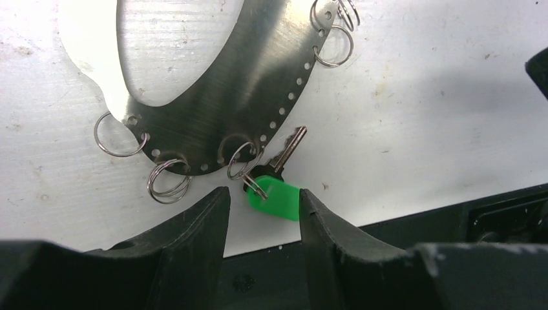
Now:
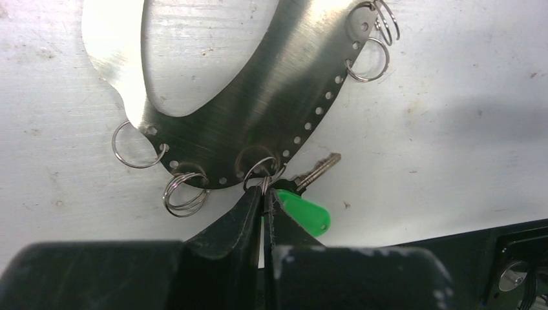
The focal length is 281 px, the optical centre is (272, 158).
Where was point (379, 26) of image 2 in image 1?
[341, 14]
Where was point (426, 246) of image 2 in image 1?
[406, 223]
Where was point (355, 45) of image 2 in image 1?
[320, 33]
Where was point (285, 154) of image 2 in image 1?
[262, 139]
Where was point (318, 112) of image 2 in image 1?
[290, 97]
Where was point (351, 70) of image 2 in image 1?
[319, 56]
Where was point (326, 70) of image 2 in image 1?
[295, 57]
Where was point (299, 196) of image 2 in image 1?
[282, 180]
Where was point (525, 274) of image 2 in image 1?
[496, 243]
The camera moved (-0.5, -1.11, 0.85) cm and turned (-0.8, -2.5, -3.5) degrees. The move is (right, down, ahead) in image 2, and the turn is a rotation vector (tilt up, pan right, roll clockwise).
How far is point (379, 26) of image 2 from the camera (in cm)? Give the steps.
In image 1: (341, 14)
Lens distortion: small
With the camera's turn undone = (341, 14) rotated by (0.8, 2.5, 3.5) degrees = (364, 12)
Disparity in x = 364 - 379 = -15 px
Pixels from centre = 364 - 272 = 92 px
Depth = (focal length · move right - pixels from centre · move ahead) / disparity = (281 · (-0.5) - 92 · 0.85) / (-15) = (-140.5 - 78.2) / (-15) = -218.7 / (-15) = 14.6 cm
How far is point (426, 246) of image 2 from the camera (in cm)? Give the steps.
In image 1: (406, 223)
Lens distortion: small
With the camera's turn undone = (406, 223) rotated by (0.8, 2.5, 3.5) degrees = (417, 229)
Disparity in y = 229 - 246 = -17 px
Pixels from centre = 229 - 158 = 71 px
Depth = (focal length · move down - pixels from centre · move ahead) / disparity = (281 · (-1.11) - 71 · 0.85) / (-17) = (-311.91 - 60.35) / (-17) = -372.26 / (-17) = 21.9 cm
